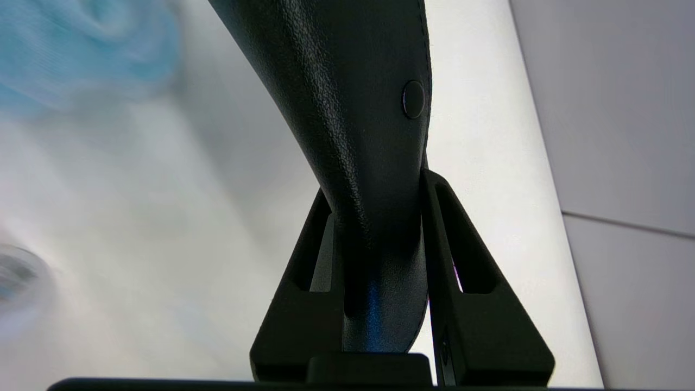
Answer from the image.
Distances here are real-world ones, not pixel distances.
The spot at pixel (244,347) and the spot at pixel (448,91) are 13.0 inches apart.
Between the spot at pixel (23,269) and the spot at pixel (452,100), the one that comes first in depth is the spot at pixel (23,269).
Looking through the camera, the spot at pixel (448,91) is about 14.1 inches away.
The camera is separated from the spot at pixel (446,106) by 14.2 inches.
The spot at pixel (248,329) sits 13.2 inches from the camera.
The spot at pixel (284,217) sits 13.9 inches from the camera.
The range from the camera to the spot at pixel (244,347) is 13.1 inches.
